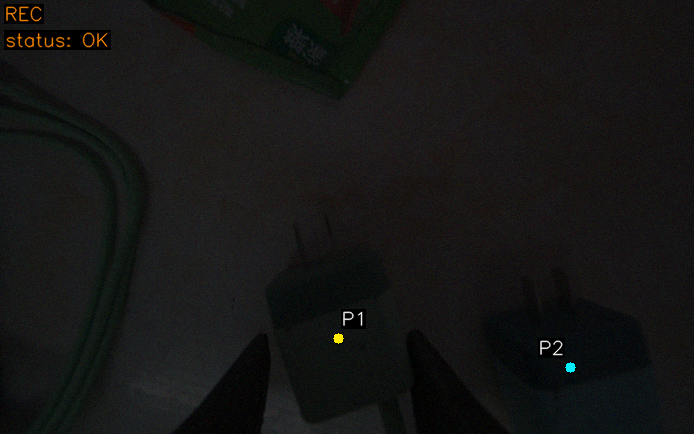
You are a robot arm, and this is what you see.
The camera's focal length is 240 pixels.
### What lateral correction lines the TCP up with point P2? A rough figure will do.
Right by 0.08 m.

